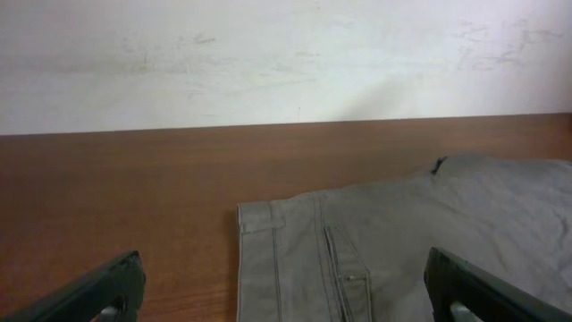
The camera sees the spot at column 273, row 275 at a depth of 0.297 m.
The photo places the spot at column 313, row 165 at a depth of 0.490 m.
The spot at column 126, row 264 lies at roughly 0.085 m from the camera.
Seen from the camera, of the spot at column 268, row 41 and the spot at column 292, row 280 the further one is the spot at column 268, row 41.
